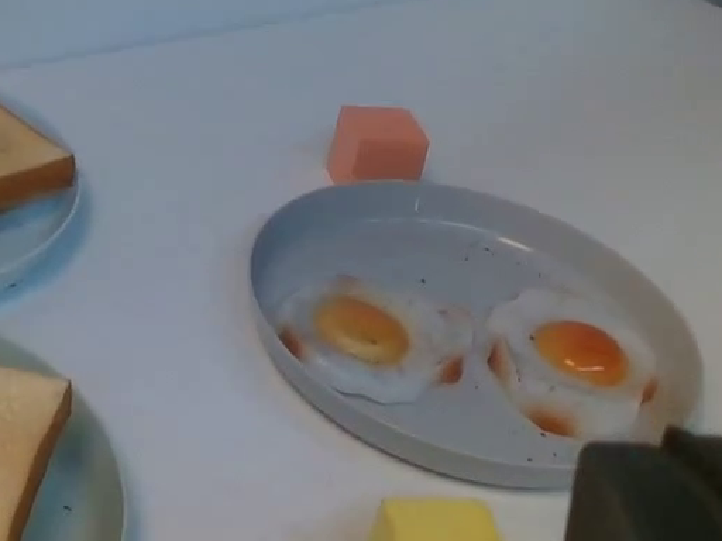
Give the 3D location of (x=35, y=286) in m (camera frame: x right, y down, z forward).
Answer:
(-0.131, 0.007, 0.505)

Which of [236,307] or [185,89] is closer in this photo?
[236,307]

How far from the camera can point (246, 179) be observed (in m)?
0.614

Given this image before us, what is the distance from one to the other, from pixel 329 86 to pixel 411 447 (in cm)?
30.7

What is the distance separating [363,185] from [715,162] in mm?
247

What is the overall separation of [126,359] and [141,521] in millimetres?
83

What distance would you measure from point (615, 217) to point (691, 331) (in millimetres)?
119

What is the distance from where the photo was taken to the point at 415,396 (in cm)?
49.4

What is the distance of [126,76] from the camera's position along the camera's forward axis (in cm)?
67.6

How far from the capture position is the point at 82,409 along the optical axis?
430 millimetres

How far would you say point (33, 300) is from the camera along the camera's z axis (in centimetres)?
49.7

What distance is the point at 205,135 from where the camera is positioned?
2.105ft

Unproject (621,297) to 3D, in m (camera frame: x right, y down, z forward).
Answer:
(0.112, 0.012, 0.584)

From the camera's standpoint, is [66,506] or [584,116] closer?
[66,506]

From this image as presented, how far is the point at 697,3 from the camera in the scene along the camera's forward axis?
0.967 metres

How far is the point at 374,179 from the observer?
23.29 inches

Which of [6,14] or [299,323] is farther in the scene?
[6,14]

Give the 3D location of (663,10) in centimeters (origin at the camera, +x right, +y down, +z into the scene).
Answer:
(20.9, -18.3, 93.0)

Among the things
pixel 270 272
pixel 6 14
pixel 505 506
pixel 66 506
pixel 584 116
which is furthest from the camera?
pixel 584 116

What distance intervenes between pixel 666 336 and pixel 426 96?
0.763ft

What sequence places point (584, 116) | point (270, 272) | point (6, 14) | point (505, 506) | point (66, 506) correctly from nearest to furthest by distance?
point (66, 506) < point (505, 506) < point (270, 272) < point (6, 14) < point (584, 116)

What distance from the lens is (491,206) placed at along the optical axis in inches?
23.89

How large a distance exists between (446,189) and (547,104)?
17.9cm
